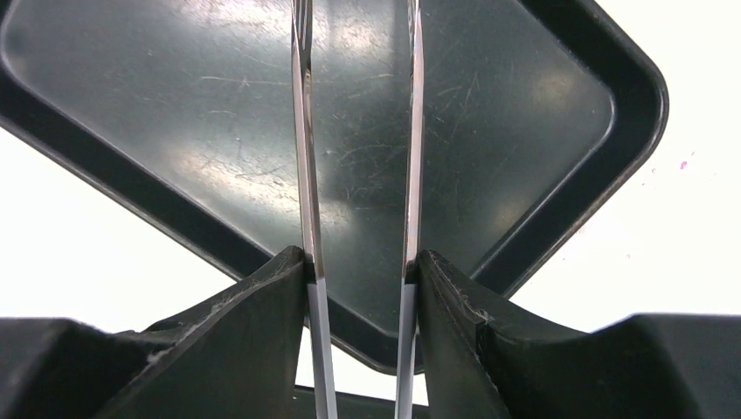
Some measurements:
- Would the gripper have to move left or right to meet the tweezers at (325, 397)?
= left
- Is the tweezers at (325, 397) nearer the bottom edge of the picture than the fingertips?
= yes
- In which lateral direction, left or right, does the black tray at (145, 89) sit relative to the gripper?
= left
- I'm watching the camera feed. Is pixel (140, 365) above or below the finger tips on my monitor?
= below
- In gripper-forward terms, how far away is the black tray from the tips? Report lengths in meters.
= 0.11
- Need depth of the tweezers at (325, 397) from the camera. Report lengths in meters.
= 0.13
